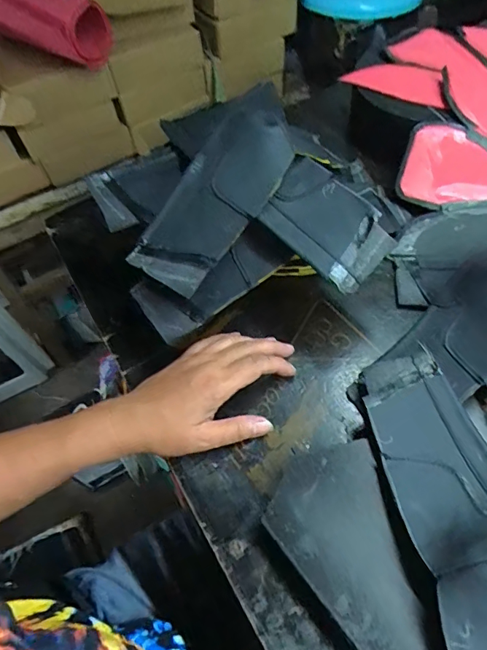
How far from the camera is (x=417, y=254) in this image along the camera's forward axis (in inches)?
19.16

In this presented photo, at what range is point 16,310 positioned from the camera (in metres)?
1.289

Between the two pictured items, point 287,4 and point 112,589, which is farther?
point 287,4

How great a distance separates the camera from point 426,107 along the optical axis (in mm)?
529

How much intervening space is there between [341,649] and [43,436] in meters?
0.263

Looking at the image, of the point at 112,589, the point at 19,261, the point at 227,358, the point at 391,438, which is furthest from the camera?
the point at 19,261

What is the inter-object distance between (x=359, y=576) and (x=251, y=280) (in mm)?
246

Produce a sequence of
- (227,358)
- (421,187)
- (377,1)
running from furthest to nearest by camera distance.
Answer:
(377,1), (421,187), (227,358)

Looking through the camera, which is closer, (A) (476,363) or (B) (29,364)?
(A) (476,363)

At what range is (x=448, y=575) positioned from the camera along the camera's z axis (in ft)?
0.909

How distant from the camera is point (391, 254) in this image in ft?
1.600

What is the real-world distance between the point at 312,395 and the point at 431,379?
4.03 inches

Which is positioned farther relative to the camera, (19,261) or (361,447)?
(19,261)

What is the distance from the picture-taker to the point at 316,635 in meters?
0.309

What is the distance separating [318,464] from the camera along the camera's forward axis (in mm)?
354

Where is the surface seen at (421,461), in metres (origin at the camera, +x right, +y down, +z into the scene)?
(0.134, 0.103, 0.340)

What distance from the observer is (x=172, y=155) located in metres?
0.484

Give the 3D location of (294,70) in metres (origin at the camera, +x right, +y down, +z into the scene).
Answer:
(0.128, -0.633, 1.126)

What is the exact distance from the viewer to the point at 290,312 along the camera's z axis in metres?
0.483

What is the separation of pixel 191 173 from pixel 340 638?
0.383 meters

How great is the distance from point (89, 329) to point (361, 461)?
1.001 m

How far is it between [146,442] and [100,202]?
0.235 metres

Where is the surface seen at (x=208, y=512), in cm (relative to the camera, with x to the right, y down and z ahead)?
(-2.8, 15.0, 36.4)
